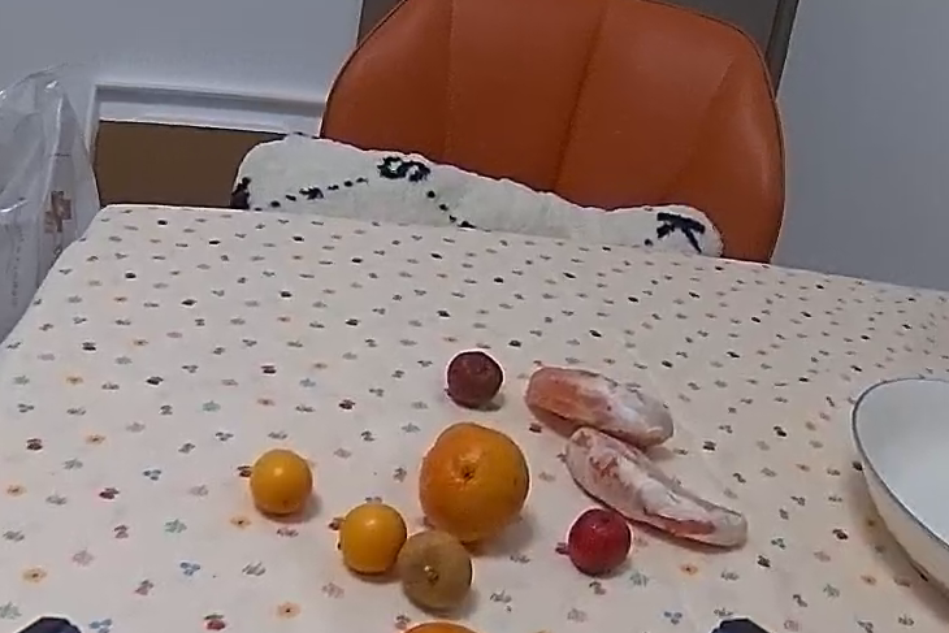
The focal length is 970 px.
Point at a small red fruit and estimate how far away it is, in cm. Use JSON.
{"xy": [599, 541], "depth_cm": 36.1}
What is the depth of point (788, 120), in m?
1.85
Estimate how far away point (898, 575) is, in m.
0.39
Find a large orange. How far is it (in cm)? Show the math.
Position in the image: (476, 482)
Endpoints: (424, 459), (523, 505)
Apparent span = sqrt((523 - 424)**2 + (505 - 459)**2) = 109 px
True span ~ 4.1 cm
Distance from the camera = focal length * true span / apparent span = 970 * 4.1 / 109 = 36.5 cm
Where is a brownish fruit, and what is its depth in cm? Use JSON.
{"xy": [433, 564], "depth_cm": 32.7}
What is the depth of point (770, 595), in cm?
36.6
